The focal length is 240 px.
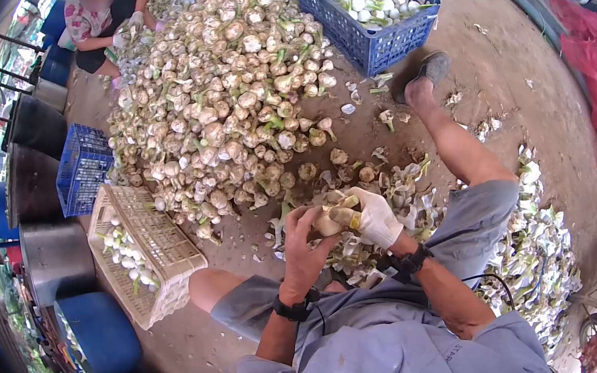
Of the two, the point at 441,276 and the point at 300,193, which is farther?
the point at 300,193

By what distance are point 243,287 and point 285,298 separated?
166 mm

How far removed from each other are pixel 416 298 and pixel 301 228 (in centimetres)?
31.6

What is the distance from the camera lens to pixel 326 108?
29.94 inches

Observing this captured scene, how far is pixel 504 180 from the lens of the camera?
0.334 meters

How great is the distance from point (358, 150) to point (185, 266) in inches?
28.87

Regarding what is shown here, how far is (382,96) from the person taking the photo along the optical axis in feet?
2.342

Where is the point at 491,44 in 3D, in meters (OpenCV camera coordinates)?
(0.805, -0.607, 0.604)

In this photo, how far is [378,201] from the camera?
1.227ft

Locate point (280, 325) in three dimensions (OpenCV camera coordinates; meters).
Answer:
(-0.036, 0.243, 0.362)

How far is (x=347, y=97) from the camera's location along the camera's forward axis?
2.440ft

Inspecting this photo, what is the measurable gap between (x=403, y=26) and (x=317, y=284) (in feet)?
2.679

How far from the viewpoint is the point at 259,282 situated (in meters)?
0.525

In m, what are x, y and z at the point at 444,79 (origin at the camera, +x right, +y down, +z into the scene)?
(0.529, -0.396, 0.680)

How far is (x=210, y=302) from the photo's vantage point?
474mm

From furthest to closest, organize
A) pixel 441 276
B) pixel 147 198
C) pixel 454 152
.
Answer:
1. pixel 147 198
2. pixel 454 152
3. pixel 441 276

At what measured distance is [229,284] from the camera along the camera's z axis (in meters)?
0.495

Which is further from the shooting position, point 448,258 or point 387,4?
point 387,4

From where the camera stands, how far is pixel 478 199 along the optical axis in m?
0.372

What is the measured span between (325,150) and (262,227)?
0.341m

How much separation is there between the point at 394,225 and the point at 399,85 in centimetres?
55.6

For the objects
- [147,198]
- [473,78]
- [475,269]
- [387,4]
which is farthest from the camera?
[147,198]

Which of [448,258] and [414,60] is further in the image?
[414,60]
